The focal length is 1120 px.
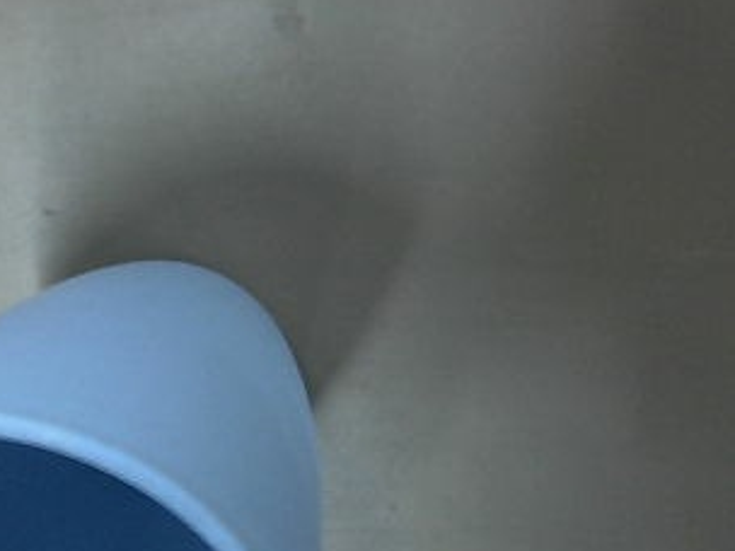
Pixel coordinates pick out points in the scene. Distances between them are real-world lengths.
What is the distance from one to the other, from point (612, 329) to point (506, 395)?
25mm

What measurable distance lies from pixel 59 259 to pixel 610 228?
111 millimetres

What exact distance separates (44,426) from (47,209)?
0.107 meters

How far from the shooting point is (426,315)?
229mm

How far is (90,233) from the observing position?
0.226 metres

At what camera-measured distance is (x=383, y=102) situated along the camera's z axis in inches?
8.51

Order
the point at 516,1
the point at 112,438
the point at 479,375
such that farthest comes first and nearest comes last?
the point at 479,375
the point at 516,1
the point at 112,438

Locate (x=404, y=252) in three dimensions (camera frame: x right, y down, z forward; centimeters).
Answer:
(0.7, -0.5, 22.5)

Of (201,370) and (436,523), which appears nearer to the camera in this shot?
(201,370)

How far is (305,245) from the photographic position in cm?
22.5

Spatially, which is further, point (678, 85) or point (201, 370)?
point (678, 85)

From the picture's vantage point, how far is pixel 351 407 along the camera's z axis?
0.236 metres

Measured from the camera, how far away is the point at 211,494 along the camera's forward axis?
13.5 centimetres

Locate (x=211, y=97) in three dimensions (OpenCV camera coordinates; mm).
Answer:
(-30, -35, 217)

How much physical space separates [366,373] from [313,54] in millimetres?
66

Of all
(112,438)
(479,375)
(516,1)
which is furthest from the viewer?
(479,375)

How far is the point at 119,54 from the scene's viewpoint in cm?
21.5

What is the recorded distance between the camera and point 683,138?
0.217 m

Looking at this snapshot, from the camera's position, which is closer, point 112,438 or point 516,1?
point 112,438

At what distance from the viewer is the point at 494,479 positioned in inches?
9.42

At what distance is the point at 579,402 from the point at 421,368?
0.033 metres

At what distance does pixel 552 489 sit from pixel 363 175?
0.078 meters

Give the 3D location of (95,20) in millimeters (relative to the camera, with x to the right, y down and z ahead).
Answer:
(-52, -49, 213)
